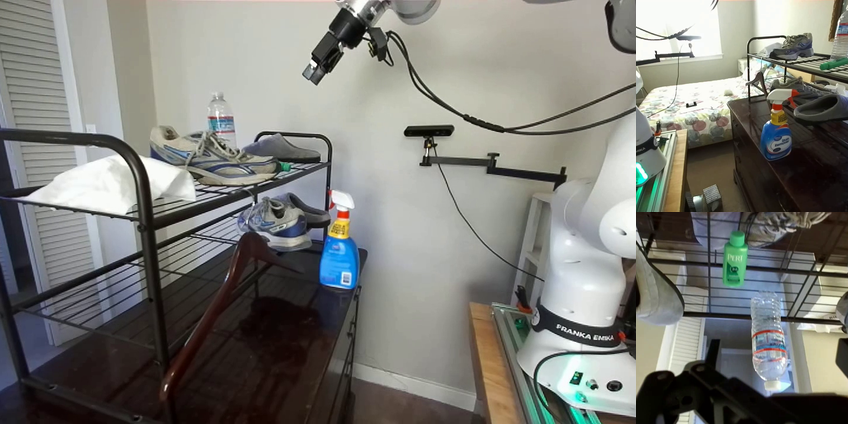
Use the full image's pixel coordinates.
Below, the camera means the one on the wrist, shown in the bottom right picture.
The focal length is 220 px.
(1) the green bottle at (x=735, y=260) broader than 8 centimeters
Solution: no
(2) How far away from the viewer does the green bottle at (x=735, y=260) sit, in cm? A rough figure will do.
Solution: 36 centimeters
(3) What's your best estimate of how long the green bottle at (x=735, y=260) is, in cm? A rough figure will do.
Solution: 10 centimeters
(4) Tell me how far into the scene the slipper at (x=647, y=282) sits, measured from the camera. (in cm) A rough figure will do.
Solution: 35 centimeters
